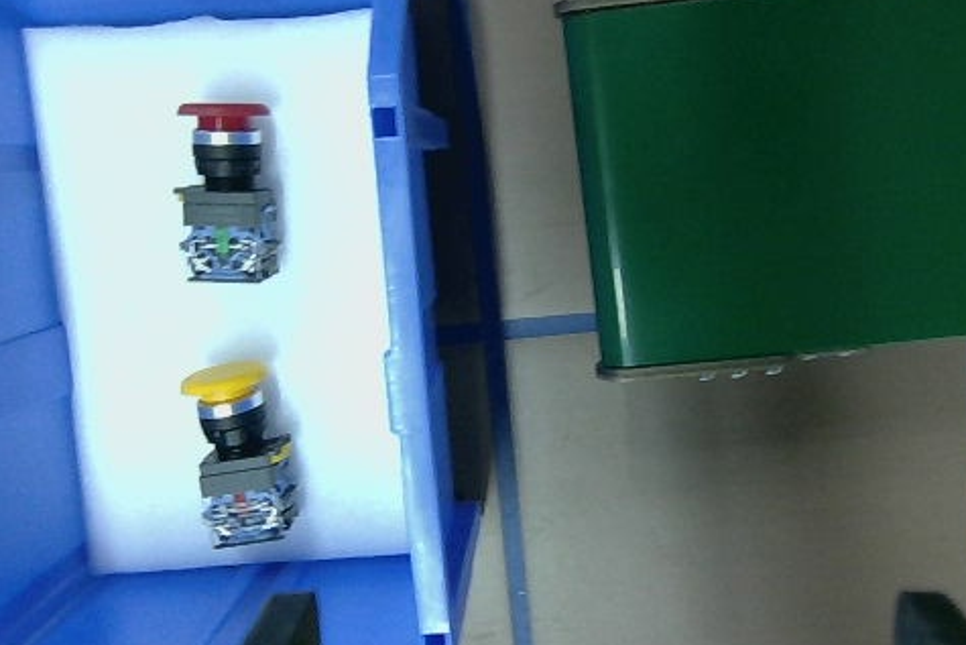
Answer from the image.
From the fingertips, the distance to the yellow-capped button seen at column 238, row 458 comes to 295 millimetres.
Measured sideways from the fingers, the position of the red-capped button seen at column 222, row 182 is 151 millimetres left.
